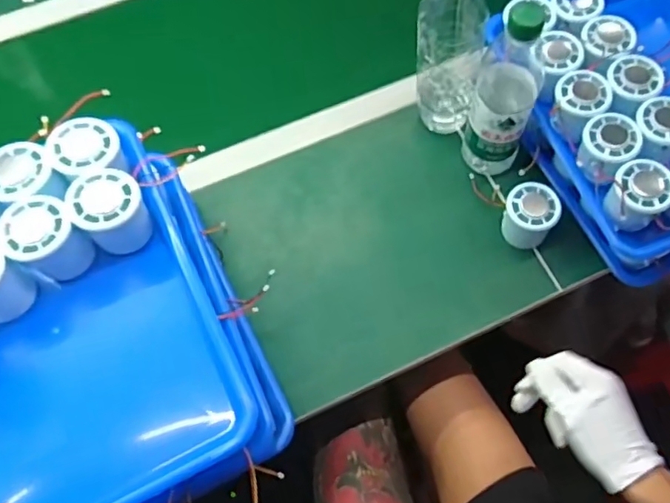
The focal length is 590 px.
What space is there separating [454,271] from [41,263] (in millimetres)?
411

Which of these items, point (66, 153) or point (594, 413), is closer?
point (594, 413)

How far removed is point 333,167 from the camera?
71.8 cm

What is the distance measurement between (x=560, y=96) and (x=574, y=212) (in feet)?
0.41

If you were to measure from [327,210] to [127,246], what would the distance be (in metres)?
0.23

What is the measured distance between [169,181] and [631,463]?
48.5 cm

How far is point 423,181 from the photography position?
0.70 m

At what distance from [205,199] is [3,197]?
22.8cm

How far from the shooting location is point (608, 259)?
1.937ft

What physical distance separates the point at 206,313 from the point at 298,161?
0.28 meters

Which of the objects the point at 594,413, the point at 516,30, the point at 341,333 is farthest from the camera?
the point at 341,333

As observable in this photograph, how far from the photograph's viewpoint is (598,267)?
60.1 cm

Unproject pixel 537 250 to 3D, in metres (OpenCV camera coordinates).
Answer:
(0.225, -0.002, 0.631)

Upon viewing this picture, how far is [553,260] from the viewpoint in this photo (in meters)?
0.62

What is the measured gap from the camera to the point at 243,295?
65.7 cm

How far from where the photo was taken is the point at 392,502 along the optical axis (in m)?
0.64

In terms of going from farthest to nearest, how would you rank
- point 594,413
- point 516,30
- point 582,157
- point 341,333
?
point 341,333
point 582,157
point 516,30
point 594,413

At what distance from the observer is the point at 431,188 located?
0.69m

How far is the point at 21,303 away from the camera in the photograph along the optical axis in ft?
1.76

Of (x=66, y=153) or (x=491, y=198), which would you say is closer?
(x=66, y=153)

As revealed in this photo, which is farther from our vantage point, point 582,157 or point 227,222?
point 227,222

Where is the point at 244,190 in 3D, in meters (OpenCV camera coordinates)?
(-0.105, -0.072, 0.713)

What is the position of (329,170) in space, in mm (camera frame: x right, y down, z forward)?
(-6, -97, 715)
